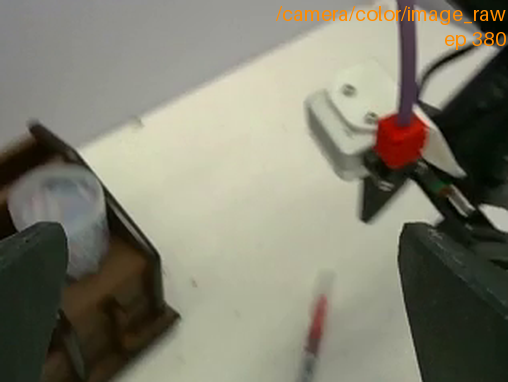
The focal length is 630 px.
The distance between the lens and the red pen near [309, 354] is 48.6cm.
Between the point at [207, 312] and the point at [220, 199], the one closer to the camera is the point at [207, 312].
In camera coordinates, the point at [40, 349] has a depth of 13.7cm.
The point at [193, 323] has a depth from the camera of 50.7cm.
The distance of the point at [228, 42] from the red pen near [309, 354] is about 37.9cm.
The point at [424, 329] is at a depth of 13.2cm.
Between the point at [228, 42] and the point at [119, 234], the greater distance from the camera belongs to the point at [228, 42].
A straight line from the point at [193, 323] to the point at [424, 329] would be 39.2cm long.
